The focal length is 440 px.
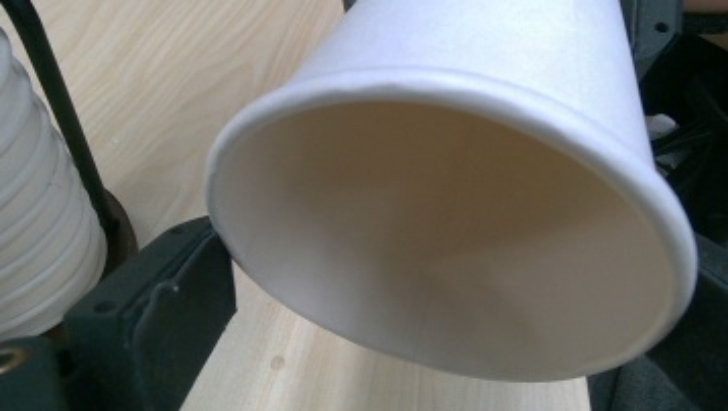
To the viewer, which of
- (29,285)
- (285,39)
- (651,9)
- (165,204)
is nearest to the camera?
(651,9)

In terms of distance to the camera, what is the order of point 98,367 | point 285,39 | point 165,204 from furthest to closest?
point 285,39
point 165,204
point 98,367

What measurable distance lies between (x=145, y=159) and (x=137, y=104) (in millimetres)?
49

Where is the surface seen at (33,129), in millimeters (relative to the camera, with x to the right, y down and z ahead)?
(-104, -24, 142)

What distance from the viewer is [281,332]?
0.681ft

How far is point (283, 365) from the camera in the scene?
7.80 inches

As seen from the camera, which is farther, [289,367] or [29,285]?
[289,367]

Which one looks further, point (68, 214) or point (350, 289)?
point (68, 214)

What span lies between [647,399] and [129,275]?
1.194ft

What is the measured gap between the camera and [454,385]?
206 millimetres

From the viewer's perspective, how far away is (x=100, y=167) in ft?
0.813

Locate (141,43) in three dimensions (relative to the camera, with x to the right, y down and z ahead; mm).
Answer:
(-161, -117, 324)

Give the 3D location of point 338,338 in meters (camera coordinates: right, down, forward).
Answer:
(-0.012, 0.063, 0.210)

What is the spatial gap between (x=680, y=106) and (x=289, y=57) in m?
0.379

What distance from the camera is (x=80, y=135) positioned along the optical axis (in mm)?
166

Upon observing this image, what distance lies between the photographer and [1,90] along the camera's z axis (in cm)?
12.6

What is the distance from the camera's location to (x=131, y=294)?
68 millimetres

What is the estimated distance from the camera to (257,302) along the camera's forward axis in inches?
8.44

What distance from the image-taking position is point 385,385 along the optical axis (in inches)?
7.89

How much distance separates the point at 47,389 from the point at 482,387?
190 mm

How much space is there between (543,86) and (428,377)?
182mm

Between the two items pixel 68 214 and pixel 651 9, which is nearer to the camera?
pixel 651 9

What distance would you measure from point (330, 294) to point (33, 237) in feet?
0.373
